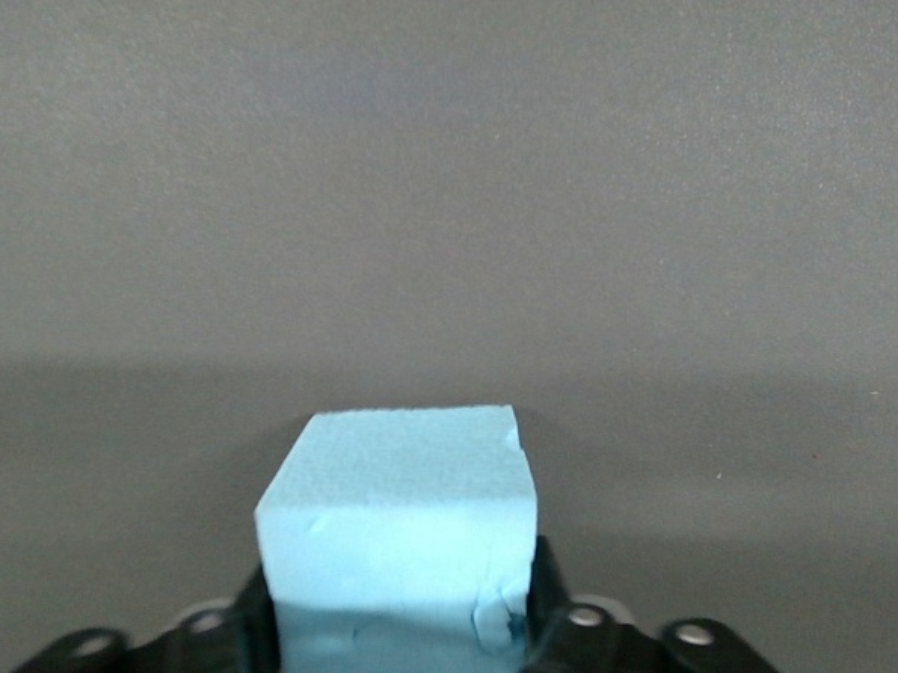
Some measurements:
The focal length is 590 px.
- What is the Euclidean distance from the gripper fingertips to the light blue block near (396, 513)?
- About 48 millimeters
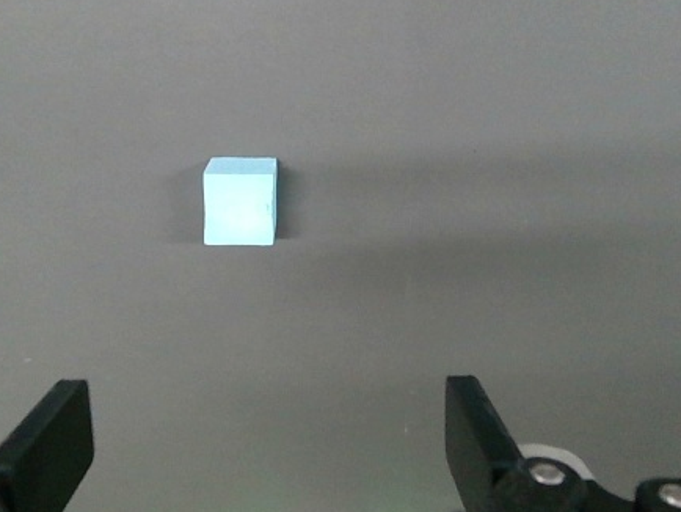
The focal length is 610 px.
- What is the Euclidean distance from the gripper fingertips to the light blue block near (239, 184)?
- About 340 millimeters
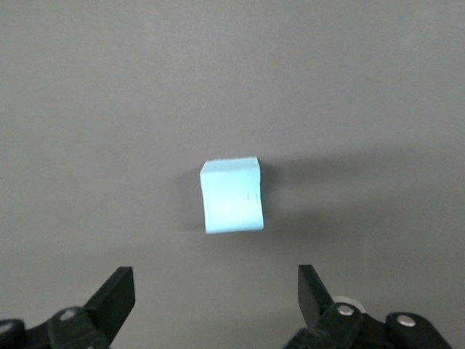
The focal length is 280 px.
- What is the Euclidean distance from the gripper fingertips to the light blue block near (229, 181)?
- About 115 millimeters
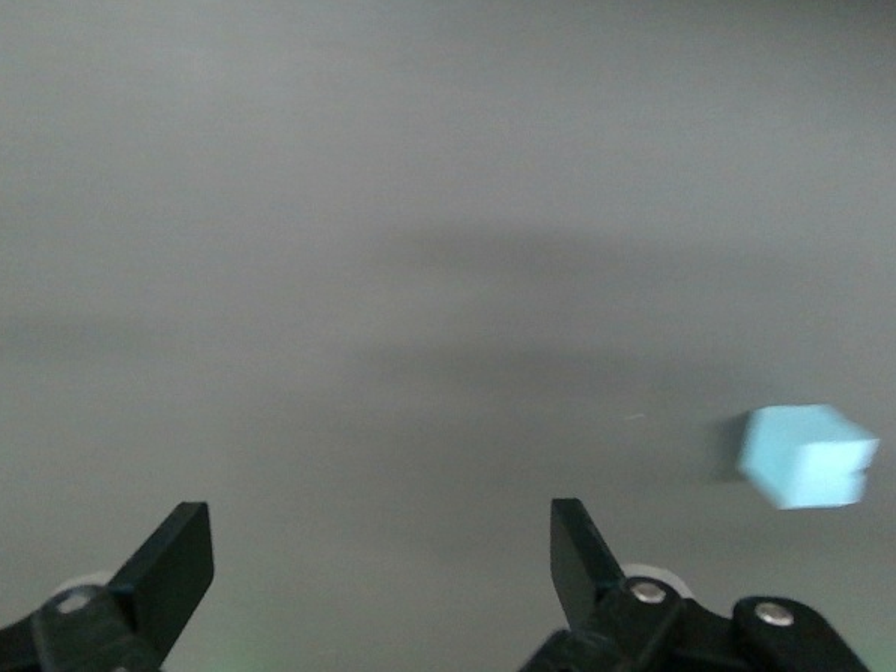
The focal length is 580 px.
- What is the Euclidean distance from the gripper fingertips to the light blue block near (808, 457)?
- About 443 millimeters
